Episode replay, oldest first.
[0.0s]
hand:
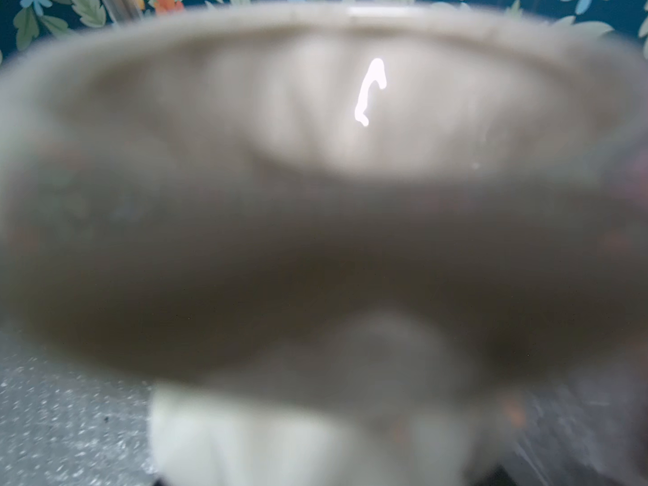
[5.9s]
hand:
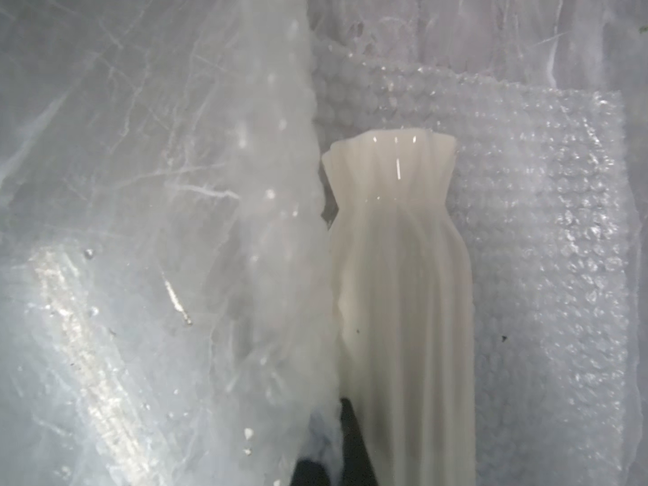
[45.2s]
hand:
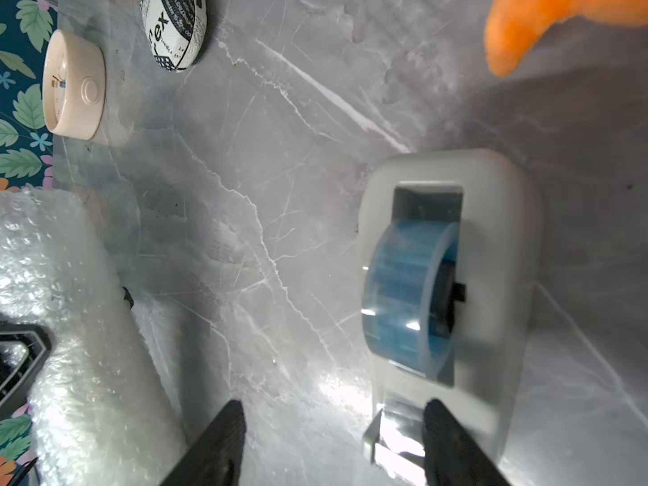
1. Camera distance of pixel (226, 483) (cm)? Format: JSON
{"value_cm": 7.7}
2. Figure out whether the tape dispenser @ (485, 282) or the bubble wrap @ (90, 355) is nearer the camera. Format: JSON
{"value": "tape dispenser"}
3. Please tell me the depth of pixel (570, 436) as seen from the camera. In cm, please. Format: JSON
{"value_cm": 11.4}
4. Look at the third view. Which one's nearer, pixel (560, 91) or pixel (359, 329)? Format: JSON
{"value": "pixel (560, 91)"}
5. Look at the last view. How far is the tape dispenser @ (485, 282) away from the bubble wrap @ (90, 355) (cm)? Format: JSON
{"value_cm": 23.3}
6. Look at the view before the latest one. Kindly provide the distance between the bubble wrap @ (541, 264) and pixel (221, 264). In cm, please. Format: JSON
{"value_cm": 19.2}
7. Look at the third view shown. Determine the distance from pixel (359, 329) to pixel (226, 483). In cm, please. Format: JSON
{"value_cm": 10.4}
